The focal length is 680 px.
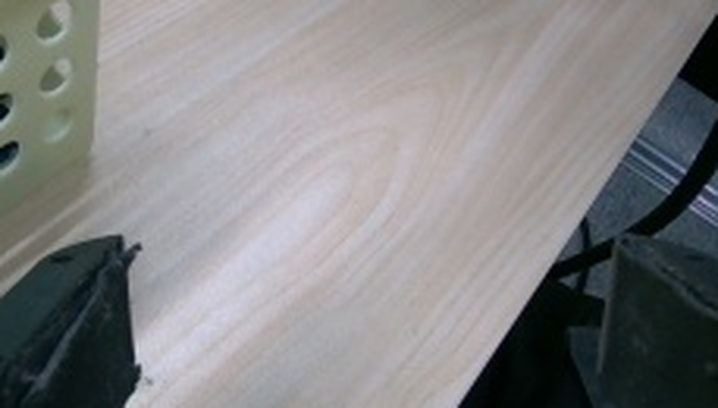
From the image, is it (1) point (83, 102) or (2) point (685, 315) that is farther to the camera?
(1) point (83, 102)

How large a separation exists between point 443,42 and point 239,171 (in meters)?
0.101

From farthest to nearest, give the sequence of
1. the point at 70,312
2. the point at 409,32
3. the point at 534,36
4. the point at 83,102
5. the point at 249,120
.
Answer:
the point at 534,36 > the point at 409,32 > the point at 249,120 > the point at 83,102 > the point at 70,312

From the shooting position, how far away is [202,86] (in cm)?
20.4

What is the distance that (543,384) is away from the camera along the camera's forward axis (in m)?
0.279

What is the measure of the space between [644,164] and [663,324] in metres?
1.192

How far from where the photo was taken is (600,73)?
0.267 metres

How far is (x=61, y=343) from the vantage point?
7.1cm

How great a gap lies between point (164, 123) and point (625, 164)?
1.102m

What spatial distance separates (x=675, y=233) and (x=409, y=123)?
1.022 m

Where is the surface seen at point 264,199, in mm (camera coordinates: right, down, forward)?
(-26, -1, 187)

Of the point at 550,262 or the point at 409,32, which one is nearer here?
the point at 550,262

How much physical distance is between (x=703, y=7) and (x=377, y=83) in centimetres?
18.2

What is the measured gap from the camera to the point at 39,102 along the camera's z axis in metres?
0.141

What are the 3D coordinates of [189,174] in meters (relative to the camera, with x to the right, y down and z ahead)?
(-0.046, -0.008, 0.184)

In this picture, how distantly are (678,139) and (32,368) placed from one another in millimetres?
1340

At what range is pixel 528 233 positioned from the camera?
8.19 inches

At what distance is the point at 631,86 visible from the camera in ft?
0.878

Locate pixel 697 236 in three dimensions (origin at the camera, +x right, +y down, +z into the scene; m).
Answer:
(0.542, 0.054, 1.128)

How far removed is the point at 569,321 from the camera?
0.297m

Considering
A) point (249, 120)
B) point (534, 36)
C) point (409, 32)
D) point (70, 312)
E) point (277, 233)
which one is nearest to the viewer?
point (70, 312)

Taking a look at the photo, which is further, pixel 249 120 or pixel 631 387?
pixel 249 120

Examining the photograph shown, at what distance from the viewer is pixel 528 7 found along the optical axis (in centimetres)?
28.0
